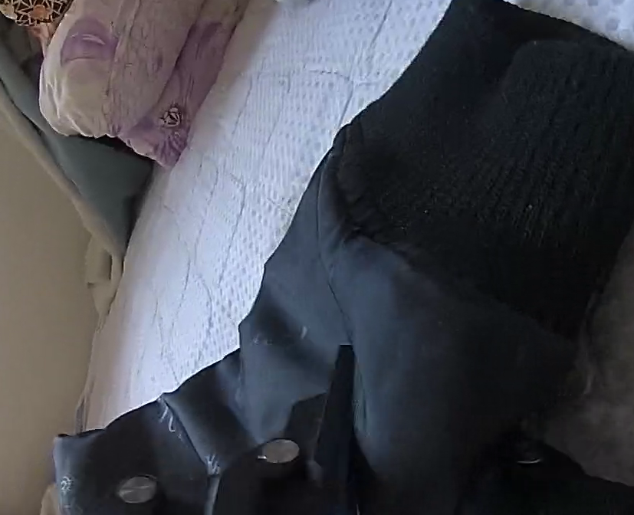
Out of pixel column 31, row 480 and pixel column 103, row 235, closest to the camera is pixel column 103, row 235.
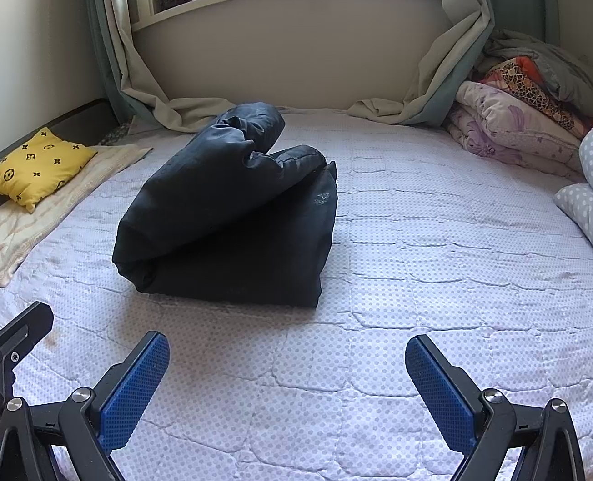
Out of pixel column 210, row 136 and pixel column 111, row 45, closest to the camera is pixel column 210, row 136.
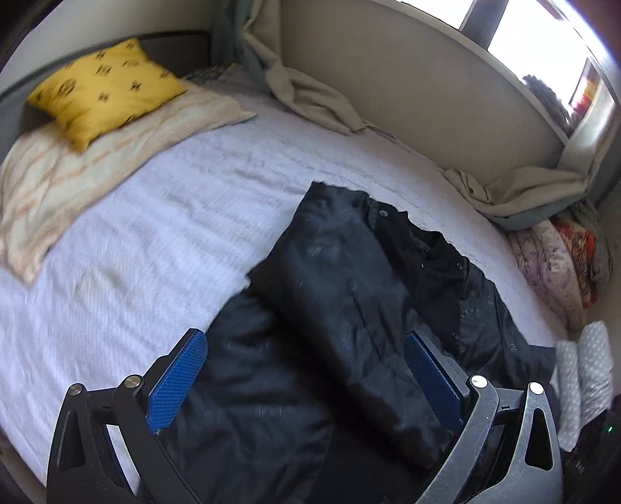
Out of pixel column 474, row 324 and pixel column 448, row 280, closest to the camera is pixel column 474, row 324.
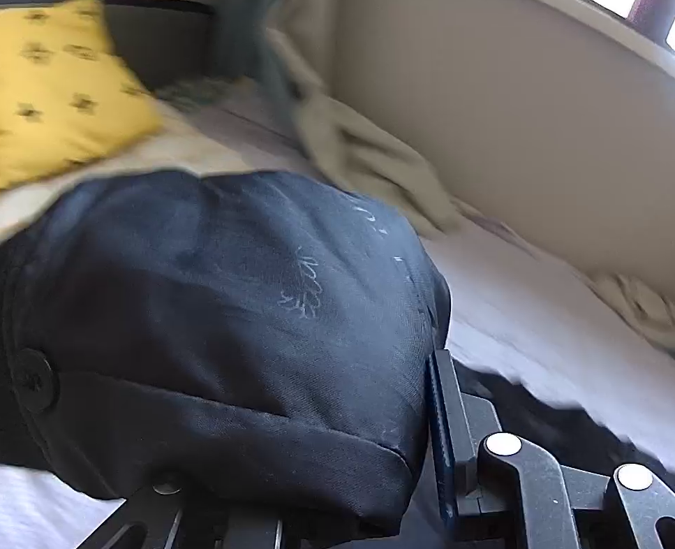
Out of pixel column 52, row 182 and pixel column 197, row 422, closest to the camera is pixel column 197, row 422.
